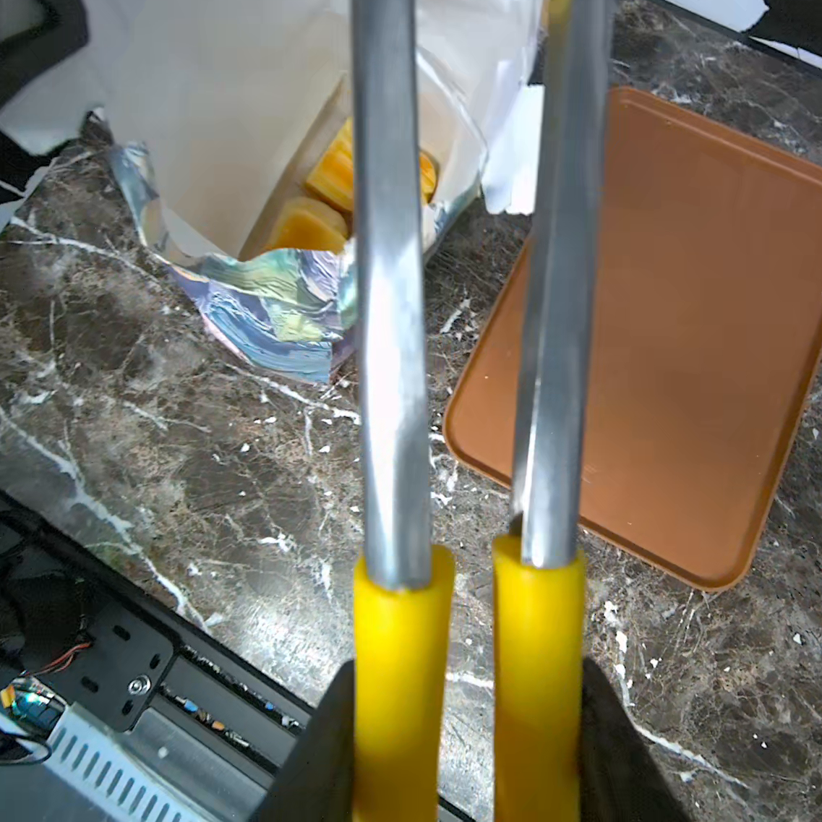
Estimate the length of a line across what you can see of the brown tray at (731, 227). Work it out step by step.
Real size ≈ 38.1 cm
Edges: (611, 541), (745, 135)
Size in pixels = √((745 - 611)² + (541 - 135)²) = 428 px
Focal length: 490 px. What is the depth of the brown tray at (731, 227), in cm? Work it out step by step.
Distance = focal length × real size / size in pixels = 490 × 38.1 / 428 = 43.6 cm
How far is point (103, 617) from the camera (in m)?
0.387
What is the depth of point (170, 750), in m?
0.372
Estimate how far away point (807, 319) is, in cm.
43.2
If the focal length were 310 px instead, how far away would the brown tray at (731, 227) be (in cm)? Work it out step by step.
Distance = focal length × real size / size in pixels = 310 × 38.1 / 428 = 27.6 cm
